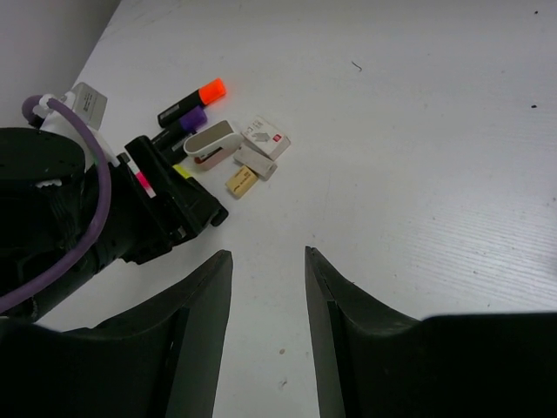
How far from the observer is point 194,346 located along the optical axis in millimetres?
84

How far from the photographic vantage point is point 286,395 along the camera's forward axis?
309mm

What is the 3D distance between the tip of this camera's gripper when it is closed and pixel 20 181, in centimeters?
13.0

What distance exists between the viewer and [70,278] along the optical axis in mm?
226

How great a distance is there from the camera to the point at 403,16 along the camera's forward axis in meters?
0.403

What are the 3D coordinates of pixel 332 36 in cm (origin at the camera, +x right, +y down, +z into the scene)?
(6.5, -22.1, 43.1)

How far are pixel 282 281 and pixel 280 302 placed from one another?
0.81 inches

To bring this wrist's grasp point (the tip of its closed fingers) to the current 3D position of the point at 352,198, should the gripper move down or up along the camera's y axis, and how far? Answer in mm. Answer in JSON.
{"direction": "up", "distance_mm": 33}

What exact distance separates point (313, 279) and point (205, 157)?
1.081 ft

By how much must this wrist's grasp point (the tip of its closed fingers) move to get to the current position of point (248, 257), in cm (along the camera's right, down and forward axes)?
(-2.9, 3.0, 22.0)

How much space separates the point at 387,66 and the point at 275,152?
160 mm

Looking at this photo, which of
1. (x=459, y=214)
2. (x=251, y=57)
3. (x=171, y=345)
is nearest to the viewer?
(x=171, y=345)

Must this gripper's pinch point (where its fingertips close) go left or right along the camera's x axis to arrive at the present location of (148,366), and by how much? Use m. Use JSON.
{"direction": "left", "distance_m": 0.017}

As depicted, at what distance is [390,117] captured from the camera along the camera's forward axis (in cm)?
36.5

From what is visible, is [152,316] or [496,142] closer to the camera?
[152,316]

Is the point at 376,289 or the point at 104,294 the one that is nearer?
the point at 376,289

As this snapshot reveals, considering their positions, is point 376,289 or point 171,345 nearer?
point 171,345

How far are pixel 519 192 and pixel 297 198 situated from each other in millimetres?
205

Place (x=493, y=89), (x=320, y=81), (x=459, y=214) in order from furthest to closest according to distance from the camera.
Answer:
(x=320, y=81) > (x=493, y=89) > (x=459, y=214)

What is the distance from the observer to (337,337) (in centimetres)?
6.6

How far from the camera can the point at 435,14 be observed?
0.388 m

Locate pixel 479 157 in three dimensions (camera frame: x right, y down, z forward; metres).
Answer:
(0.186, -0.051, 0.319)

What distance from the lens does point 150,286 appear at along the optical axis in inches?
15.82

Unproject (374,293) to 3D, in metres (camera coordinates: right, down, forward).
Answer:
(0.086, 0.074, 0.312)

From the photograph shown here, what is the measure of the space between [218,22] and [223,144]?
0.801 feet

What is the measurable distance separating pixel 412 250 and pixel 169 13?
21.55 inches

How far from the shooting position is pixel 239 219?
1.273ft
